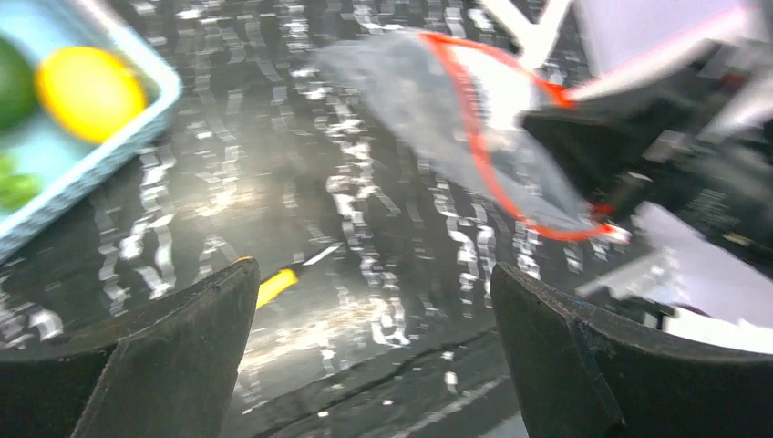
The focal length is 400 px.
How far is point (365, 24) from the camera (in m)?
0.500
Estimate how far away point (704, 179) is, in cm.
19.0
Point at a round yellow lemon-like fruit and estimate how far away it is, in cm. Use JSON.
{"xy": [92, 98], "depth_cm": 31.0}
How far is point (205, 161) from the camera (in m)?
0.402
